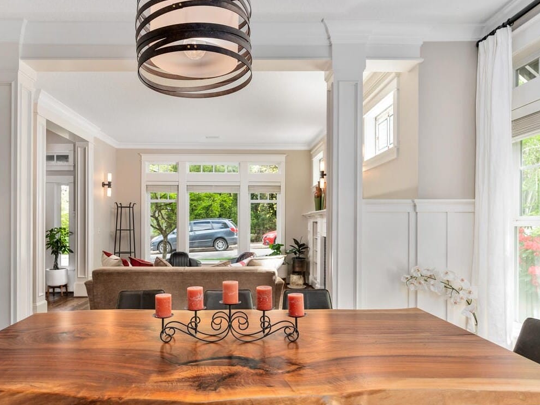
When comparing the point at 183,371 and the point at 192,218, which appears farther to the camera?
the point at 192,218

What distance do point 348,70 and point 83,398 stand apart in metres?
2.92

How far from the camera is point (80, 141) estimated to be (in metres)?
6.11

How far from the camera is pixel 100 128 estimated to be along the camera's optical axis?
645 centimetres

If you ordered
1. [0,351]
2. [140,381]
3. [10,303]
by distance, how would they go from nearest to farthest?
[140,381], [0,351], [10,303]

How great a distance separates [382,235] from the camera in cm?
330

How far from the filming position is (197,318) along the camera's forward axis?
5.92ft

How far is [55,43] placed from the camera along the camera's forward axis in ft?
10.1

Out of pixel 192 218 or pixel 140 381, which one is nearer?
pixel 140 381

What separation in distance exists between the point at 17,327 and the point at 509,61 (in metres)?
3.59

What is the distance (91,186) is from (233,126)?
246 cm

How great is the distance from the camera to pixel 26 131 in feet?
10.2

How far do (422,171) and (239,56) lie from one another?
2296 millimetres

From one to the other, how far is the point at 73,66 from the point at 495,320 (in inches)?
149

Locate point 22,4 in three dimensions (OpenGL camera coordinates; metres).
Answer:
(-1.77, 1.41, -2.80)

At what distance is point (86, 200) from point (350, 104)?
15.2 feet

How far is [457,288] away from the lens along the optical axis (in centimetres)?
306

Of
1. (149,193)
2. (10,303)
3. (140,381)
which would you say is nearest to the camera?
(140,381)

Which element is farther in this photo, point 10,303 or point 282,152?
point 282,152

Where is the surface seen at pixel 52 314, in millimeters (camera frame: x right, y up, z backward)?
(-1173, -604, -2043)

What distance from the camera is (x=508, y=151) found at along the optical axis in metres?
3.05

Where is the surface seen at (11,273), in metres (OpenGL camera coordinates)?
(-2.02, -0.55, -2.95)

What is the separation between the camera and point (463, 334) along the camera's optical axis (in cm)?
185
